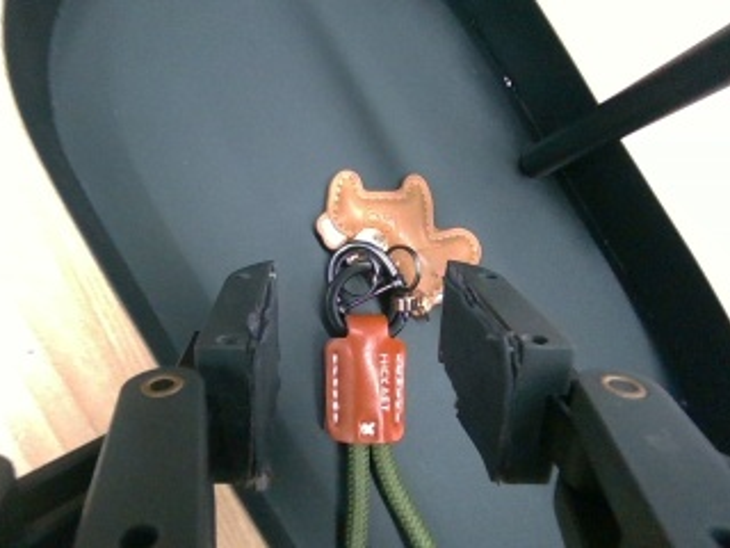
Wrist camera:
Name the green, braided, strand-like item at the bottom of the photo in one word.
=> Cord
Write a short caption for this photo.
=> Gripper over a leather keychain
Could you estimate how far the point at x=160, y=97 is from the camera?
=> 6 inches.
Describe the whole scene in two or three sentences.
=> A keychain with a tan leather charm, dark metal rings, a reddish-brown leather piece and a green cord lies in a dark tray with rounded corners. Two black gripper fingers are positioned on either side of it. Pale wood is visible beyond the tray at the left.
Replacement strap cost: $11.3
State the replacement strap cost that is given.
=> The replacement strap costs $11.3.
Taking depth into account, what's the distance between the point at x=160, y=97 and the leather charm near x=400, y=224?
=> 4 inches.
